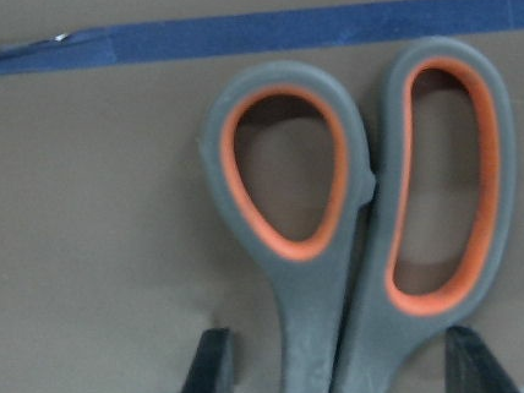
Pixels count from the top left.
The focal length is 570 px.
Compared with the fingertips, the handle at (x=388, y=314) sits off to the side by 0.5in right.
